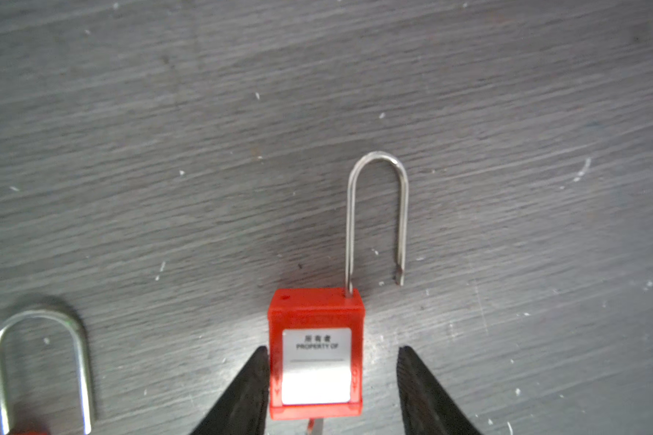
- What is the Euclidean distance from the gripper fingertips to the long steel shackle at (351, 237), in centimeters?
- around 4.7cm
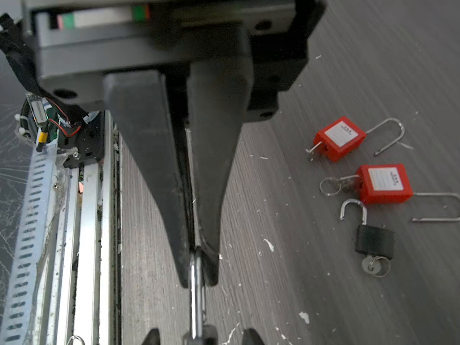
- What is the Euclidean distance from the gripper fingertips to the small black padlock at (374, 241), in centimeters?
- around 24.1cm
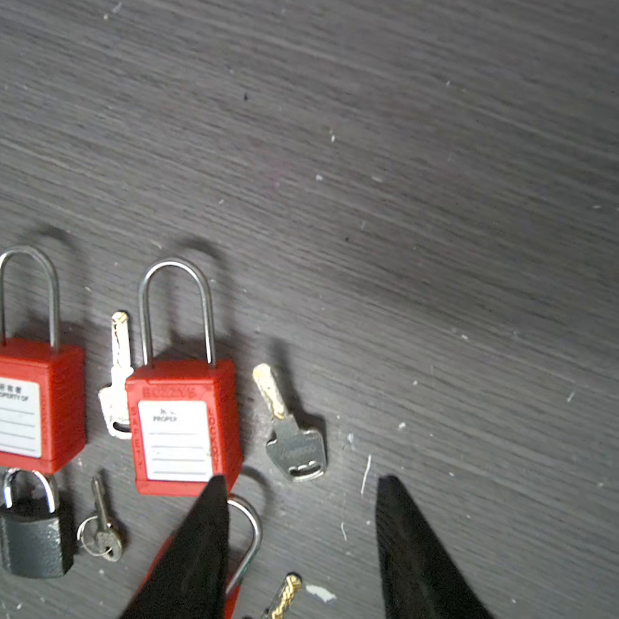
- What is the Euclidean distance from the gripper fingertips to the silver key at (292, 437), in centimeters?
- around 7.4cm
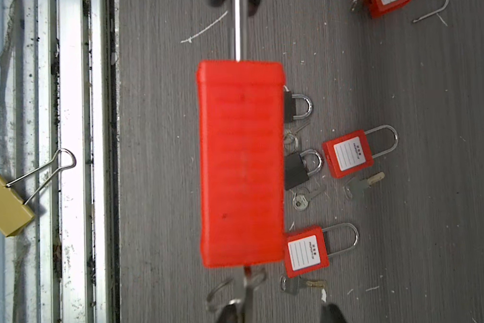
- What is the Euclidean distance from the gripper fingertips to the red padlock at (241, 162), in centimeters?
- around 4.8cm
